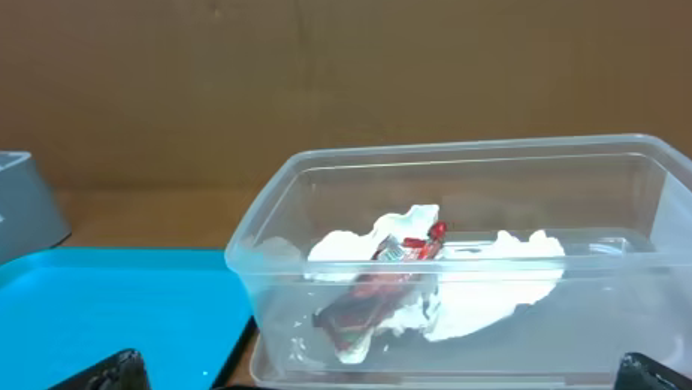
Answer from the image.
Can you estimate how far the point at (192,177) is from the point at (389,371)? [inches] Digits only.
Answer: 18.2
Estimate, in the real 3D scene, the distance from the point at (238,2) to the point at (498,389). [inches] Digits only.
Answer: 19.2
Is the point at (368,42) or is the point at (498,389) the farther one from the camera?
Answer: point at (368,42)
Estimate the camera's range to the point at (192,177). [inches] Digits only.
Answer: 27.1
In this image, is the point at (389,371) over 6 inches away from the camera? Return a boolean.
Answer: True
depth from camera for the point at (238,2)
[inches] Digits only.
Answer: 22.3
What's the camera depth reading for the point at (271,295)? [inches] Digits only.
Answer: 11.6
